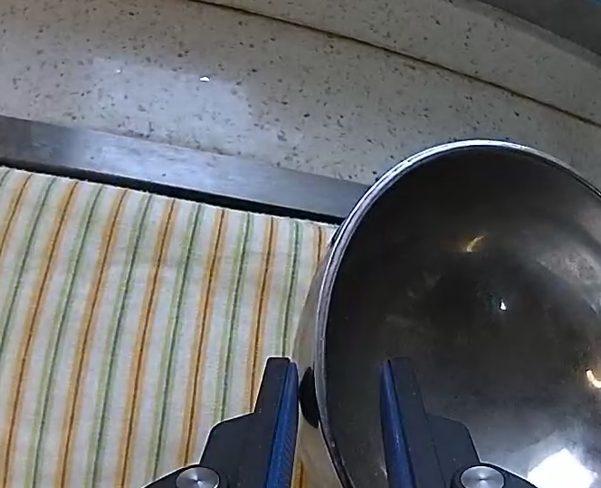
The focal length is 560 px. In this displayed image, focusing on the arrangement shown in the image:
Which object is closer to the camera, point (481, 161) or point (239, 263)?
point (481, 161)

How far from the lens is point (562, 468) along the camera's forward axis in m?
0.163

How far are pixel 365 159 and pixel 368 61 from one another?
2.65 inches

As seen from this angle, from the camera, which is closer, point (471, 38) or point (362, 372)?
point (362, 372)

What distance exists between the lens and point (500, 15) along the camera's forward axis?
0.931 feet

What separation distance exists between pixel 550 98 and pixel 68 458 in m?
0.339

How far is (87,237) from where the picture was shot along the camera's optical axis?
0.608ft

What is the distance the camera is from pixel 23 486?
0.146m

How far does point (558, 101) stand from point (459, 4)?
10.9 centimetres

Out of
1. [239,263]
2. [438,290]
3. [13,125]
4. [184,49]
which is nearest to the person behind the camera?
[438,290]

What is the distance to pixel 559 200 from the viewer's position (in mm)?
175

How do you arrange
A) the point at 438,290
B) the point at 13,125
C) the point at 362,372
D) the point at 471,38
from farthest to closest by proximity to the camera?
the point at 471,38
the point at 13,125
the point at 438,290
the point at 362,372

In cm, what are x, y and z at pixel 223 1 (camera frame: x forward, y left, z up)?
(28.0, 4.3, 13.1)

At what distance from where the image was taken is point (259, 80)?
27.5cm

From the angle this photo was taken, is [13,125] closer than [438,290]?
No

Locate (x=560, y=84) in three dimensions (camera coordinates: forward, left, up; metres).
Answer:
(0.320, -0.167, 0.103)

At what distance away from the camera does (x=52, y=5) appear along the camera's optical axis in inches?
9.94

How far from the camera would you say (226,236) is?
201 millimetres

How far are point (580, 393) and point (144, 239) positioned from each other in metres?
0.163

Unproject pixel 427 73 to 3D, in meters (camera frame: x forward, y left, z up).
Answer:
(0.315, -0.075, 0.101)

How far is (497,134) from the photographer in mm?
314

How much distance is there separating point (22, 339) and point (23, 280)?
0.81 inches

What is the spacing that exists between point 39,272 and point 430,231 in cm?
13.0
